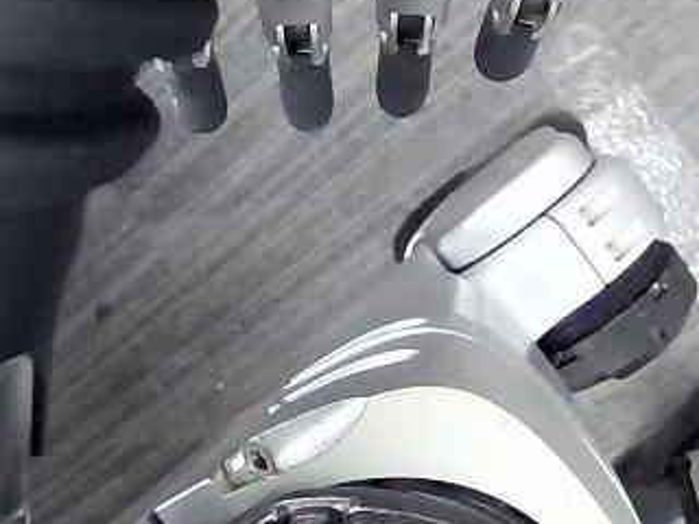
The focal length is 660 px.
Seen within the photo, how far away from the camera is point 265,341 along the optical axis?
2.169ft

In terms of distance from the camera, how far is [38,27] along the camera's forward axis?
38mm

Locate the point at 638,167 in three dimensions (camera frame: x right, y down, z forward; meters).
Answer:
(0.243, -0.079, 0.576)

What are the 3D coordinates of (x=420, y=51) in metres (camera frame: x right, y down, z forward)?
(0.017, -0.051, 0.163)

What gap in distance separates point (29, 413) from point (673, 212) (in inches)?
23.25

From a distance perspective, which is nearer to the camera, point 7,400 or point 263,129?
point 7,400

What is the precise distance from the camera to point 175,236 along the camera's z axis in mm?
674

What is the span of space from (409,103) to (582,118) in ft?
1.45

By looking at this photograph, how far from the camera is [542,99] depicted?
1.923ft

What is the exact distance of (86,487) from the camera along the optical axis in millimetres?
732

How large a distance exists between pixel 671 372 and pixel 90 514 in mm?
626

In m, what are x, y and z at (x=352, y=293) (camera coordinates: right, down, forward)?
(0.002, 0.031, 0.636)

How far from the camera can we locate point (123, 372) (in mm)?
704

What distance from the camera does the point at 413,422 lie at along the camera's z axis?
0.451ft

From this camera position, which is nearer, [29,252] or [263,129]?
[29,252]

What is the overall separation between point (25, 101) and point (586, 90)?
59.7cm

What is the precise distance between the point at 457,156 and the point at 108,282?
1.269 feet

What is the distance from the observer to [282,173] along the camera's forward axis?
0.64 metres

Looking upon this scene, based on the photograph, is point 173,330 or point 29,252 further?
point 173,330

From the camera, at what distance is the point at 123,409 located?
2.326 ft

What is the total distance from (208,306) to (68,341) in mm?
179
